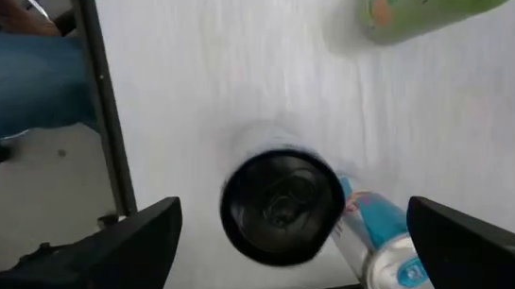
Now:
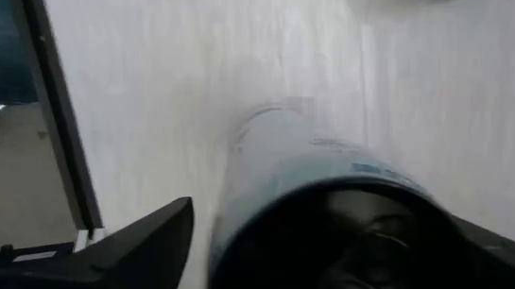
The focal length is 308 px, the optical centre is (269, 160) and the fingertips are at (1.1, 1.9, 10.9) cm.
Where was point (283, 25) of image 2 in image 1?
[269, 63]
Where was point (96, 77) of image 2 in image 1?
[138, 100]
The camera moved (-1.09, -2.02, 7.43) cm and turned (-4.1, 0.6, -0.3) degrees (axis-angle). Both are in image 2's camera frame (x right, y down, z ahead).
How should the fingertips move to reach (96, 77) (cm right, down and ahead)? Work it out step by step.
Same point in image 1: (138, 100)
Lens distortion: small
With the camera's turn undone = (138, 100) rotated by (4.1, -0.6, 0.3) degrees = (132, 76)
Parallax in x = 132 - 96 = 36 px
Pixels from centre = 132 - 269 = -137 px
Depth = (focal length * move right - pixels from centre * move ahead) / parallax = (308 * (-1.09) - (-137) * 7.43) / 36 = (-335.72 - (-1017.91)) / 36 = 682.19 / 36 = 18.9 cm
Right of the camera ~ -10.7 cm
Down from the camera ~ -5.2 cm
From the fingertips = (right, down, depth) - fingertips = (-10.7, -5.2, 18.9) - (1.1, 1.9, 10.9) = (-11.8, -7.1, 8.0) cm
Would closing now pinch that exact spot? no
